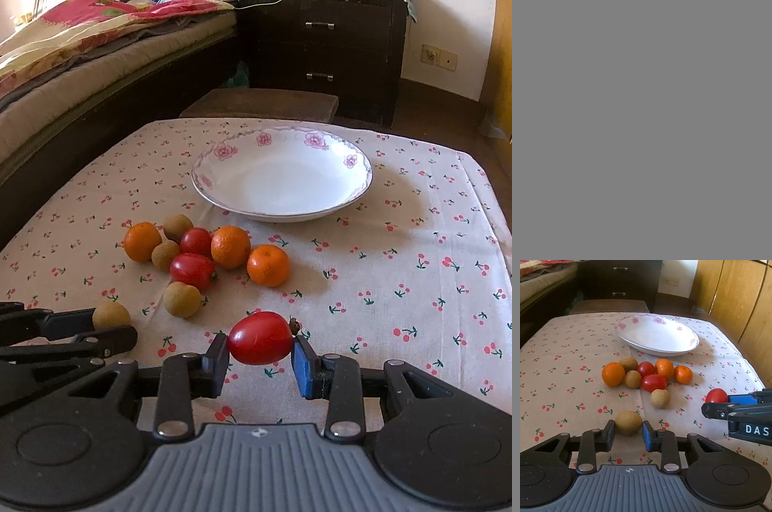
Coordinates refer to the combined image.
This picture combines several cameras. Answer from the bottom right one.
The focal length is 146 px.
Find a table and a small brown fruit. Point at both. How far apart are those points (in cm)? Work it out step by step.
Table: at (552, 380), depth ≈ 20.9 cm
Small brown fruit: at (628, 422), depth ≈ 14.6 cm
Gap in the image plane ≈ 13.2 cm
Depth gap = 20.9 - 14.6 = 6.3 cm
Distance = sqrt(gap in the image plane^2 + depth gap^2) = sqrt(13.2^2 + 6.3^2) = 14.6 cm
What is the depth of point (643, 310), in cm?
45.1
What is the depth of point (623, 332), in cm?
29.8
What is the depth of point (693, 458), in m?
0.07
